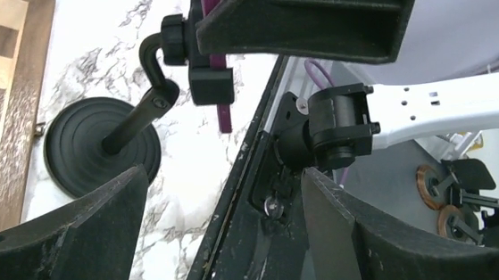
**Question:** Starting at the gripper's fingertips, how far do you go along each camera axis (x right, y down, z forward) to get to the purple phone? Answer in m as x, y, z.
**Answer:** [-0.005, -0.073, -0.005]

